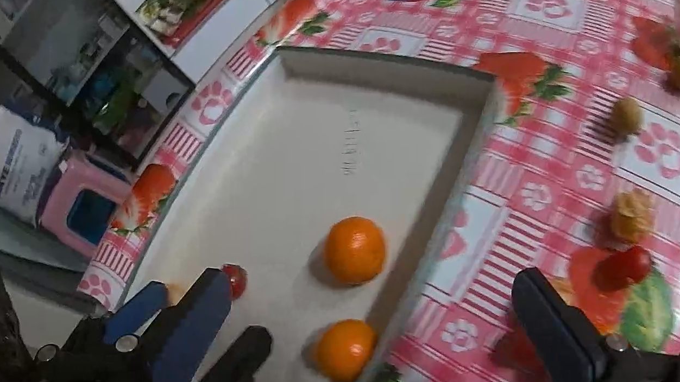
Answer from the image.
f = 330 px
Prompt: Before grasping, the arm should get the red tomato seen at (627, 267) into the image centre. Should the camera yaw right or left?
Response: right

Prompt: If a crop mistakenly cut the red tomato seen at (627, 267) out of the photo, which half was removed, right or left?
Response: right

